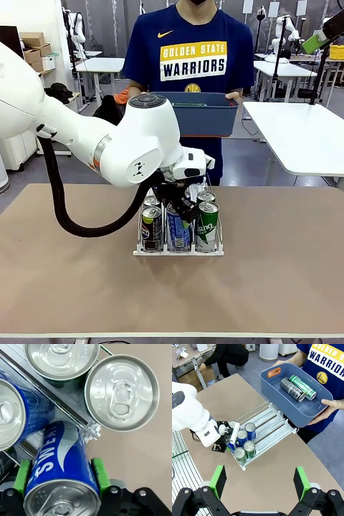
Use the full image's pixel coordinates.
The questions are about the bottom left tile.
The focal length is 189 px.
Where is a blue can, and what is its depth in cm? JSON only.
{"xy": [61, 492], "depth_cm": 10.0}
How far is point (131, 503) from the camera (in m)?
0.095
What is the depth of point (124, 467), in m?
0.264
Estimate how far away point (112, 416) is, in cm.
12.2
